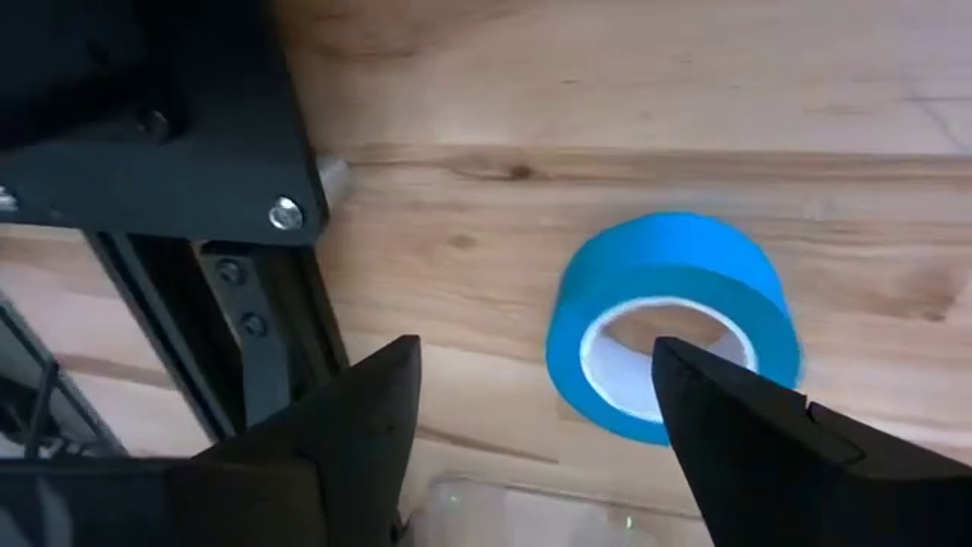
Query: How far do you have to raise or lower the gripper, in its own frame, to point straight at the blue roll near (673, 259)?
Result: Up by 2.1cm.
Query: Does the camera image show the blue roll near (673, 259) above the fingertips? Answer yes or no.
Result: Yes.
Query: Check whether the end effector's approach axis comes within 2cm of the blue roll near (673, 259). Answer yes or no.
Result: No.
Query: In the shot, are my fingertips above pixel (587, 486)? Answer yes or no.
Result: Yes.
